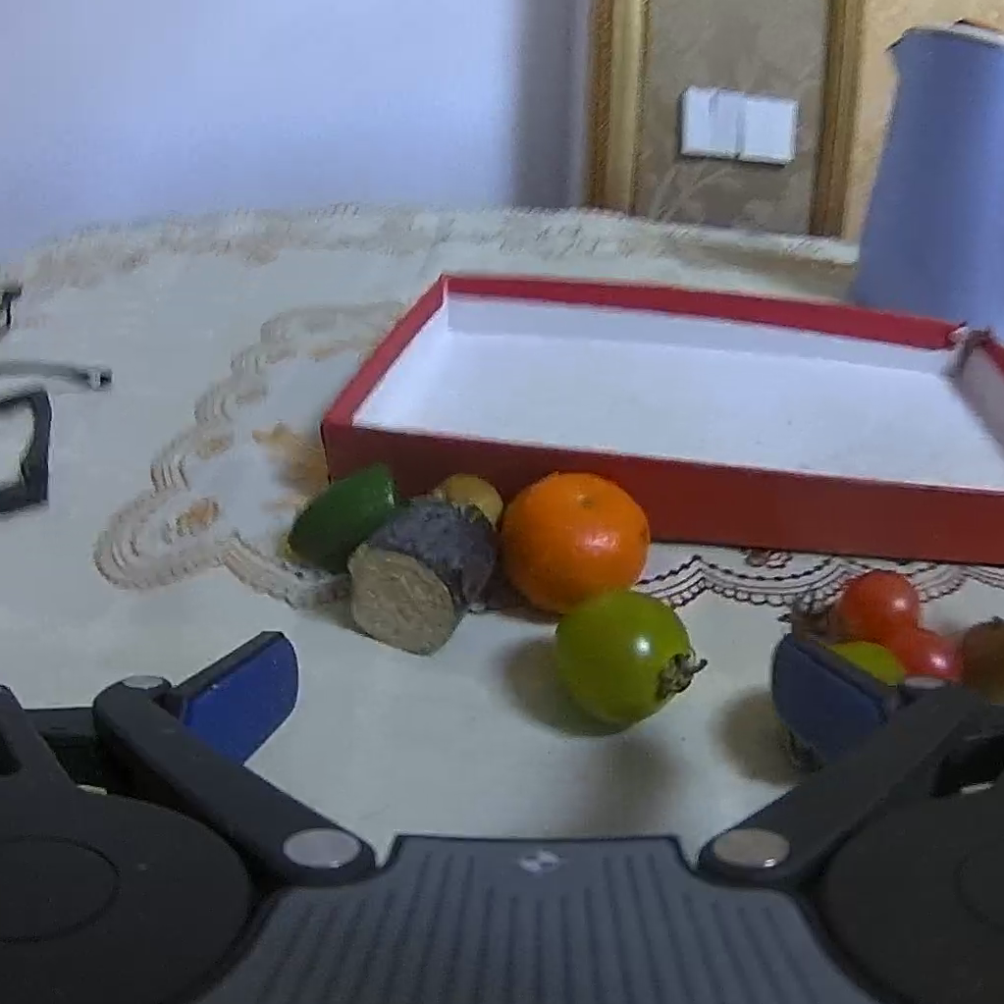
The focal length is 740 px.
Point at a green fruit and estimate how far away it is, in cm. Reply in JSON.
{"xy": [626, 657], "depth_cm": 17.0}
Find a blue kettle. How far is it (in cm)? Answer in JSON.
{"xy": [959, 227], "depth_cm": 43.5}
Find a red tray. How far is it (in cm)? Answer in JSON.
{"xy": [757, 422], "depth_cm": 33.0}
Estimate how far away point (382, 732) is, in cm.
17.6
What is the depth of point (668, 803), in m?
0.16
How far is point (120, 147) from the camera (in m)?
0.84
